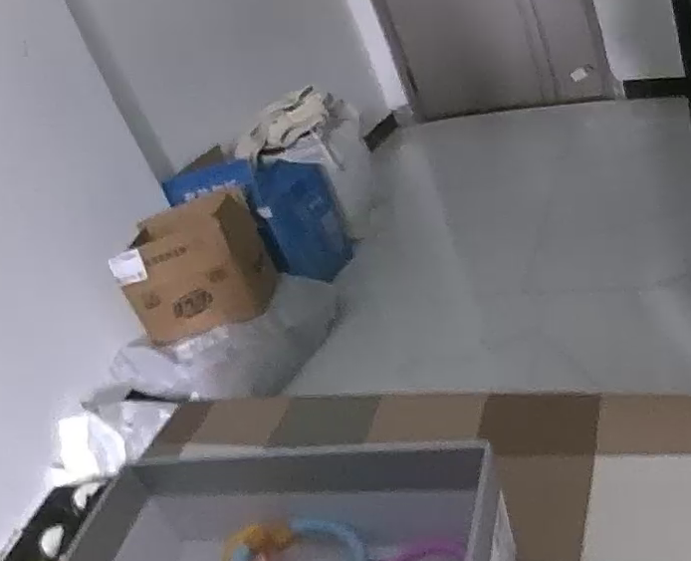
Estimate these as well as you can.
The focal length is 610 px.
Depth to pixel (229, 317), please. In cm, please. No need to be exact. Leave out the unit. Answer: 120
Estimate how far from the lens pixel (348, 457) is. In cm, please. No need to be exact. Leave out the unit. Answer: 23
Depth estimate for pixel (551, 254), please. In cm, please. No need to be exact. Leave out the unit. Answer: 130
